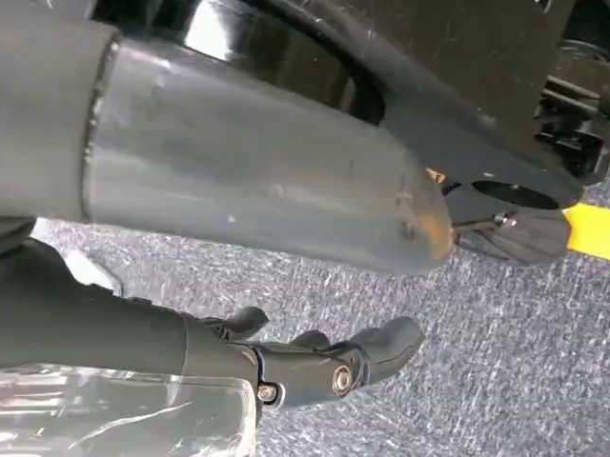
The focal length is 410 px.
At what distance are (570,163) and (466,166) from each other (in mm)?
59

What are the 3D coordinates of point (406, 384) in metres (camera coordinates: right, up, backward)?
(0.170, -0.261, -0.684)

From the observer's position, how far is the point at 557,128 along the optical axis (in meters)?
0.20

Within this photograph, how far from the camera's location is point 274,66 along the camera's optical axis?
0.12 meters

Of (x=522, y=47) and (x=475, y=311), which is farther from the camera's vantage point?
(x=475, y=311)

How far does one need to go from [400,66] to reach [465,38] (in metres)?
0.03

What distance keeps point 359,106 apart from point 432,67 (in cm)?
2.6

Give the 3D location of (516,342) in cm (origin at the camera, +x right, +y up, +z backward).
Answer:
(31.0, -16.8, -59.7)

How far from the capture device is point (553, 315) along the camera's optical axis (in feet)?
1.88

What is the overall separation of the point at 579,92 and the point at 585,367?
51.3 cm

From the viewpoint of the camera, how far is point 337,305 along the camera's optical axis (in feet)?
2.57

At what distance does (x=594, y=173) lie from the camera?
0.664 feet

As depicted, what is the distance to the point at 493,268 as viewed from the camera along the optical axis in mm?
629

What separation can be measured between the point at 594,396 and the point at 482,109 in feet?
1.86

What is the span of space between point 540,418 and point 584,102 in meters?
0.54

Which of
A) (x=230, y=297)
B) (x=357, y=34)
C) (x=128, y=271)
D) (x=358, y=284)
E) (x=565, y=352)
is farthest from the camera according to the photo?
(x=128, y=271)

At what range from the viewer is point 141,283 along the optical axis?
111.8 cm

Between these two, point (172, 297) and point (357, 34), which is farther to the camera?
point (172, 297)

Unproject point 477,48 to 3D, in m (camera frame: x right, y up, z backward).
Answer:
(0.060, 0.063, -0.142)

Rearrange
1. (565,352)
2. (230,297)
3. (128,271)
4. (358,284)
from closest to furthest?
(565,352) < (358,284) < (230,297) < (128,271)

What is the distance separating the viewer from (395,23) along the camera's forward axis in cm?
12.3

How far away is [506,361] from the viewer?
1.971 feet

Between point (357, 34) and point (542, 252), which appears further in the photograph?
point (542, 252)
